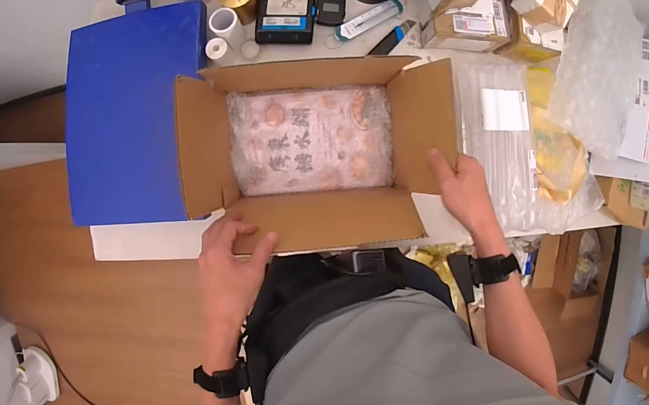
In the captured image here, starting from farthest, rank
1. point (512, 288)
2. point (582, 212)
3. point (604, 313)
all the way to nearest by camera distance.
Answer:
point (604, 313) > point (582, 212) > point (512, 288)

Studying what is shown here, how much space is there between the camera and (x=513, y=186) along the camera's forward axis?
615mm

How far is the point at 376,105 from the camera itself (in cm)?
65.3

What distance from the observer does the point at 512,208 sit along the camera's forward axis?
0.624 metres

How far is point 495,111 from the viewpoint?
59.2cm

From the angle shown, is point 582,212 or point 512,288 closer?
point 512,288

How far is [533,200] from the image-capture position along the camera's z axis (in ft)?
2.017

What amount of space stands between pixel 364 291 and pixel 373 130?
0.318 metres

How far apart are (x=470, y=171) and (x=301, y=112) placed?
0.334 meters

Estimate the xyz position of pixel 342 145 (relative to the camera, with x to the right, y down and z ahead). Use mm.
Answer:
(32, -104, 666)

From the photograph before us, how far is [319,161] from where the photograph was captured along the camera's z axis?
2.226 ft

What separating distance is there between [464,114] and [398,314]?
0.400 m

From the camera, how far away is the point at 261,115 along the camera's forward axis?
0.653 meters

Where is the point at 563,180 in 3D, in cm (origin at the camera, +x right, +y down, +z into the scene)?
(49.9, -4.9, 64.9)

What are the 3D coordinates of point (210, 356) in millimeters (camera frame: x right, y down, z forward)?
(-141, 185, 400)

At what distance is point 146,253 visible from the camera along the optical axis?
0.713m

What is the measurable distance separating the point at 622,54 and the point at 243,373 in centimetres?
87.2

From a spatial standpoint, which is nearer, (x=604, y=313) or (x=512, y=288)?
(x=512, y=288)

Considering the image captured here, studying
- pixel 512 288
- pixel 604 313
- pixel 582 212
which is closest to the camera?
pixel 512 288

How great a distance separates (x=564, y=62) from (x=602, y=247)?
1294 millimetres

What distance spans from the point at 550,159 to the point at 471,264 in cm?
38.5

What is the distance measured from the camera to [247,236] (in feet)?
1.629
